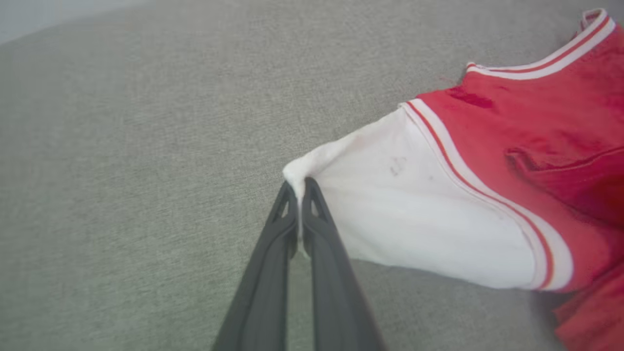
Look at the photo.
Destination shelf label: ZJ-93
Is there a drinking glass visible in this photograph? No, there is no drinking glass visible in the photograph.
From where this photo was taken, how far away is point (201, 217)? Answer in a sentence. Measured from the camera, point (201, 217) is 14.3 centimeters away.
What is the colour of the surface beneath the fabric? The surface beneath the fabric is grey.
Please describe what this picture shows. The picture shows a dark two-fingered gripper at the end of a red and white piece of fabric with striped trim, which lies on a grey surface.
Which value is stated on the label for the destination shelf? ZJ-93
